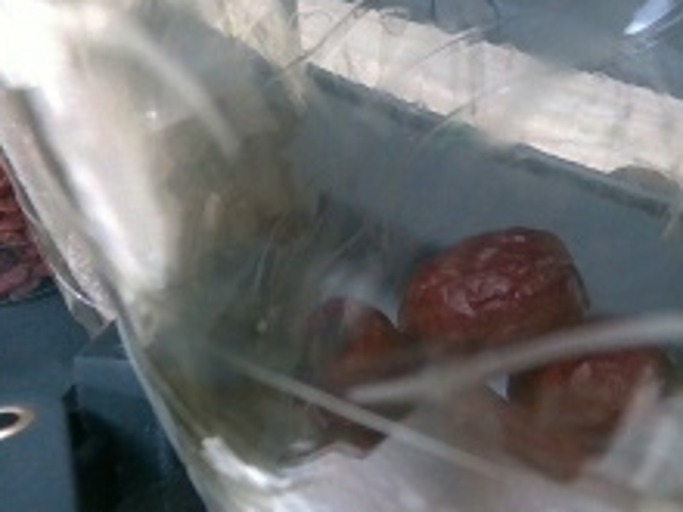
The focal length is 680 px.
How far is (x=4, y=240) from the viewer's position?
0.734 ft

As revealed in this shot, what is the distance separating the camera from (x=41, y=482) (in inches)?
2.31

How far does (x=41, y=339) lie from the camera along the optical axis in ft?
0.76

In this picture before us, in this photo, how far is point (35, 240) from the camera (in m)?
0.23
